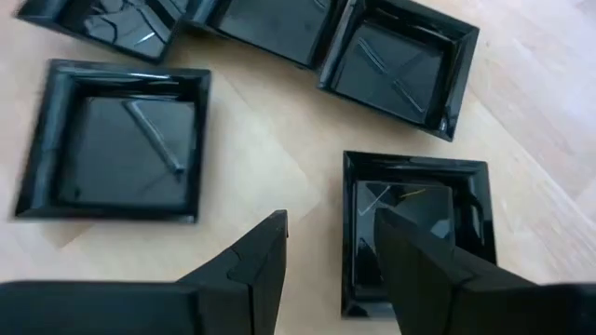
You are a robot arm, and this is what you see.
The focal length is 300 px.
[INFO] depth to the square plate at column 424, row 219: 123 mm.
[INFO] distant one of pixel column 577, row 15, pixel column 209, row 170: Pixel column 577, row 15.
[INFO] measured depth of pixel column 167, row 55: 134 mm.
[INFO] less depth (pixel column 559, row 240 vs pixel column 261, row 314): Pixel column 261, row 314.
[INFO] measured depth of pixel column 539, row 200: 138 mm.
